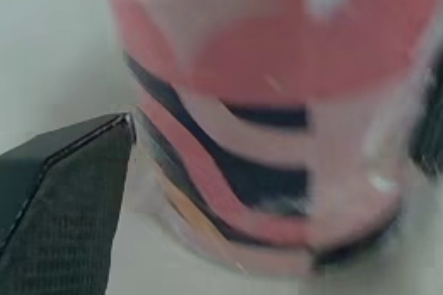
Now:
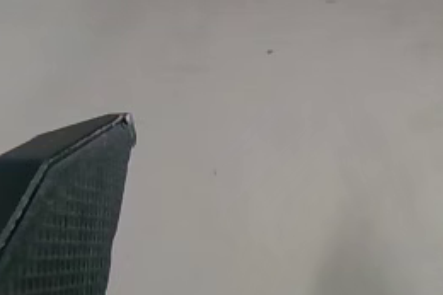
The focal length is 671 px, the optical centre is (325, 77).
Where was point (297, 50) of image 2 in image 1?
out of view
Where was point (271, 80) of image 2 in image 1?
out of view
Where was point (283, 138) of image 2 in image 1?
hidden
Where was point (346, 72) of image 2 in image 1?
out of view
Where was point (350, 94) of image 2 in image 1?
out of view
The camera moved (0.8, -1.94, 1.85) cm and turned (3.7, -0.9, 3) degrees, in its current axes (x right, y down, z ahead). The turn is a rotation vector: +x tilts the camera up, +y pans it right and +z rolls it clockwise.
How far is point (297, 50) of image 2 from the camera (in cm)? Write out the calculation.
Match in image 1: out of view, so can't triangulate
Depth ≈ 21.7 cm
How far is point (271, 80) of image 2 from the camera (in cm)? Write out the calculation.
Match in image 1: out of view, so can't triangulate
Depth ≈ 20.5 cm
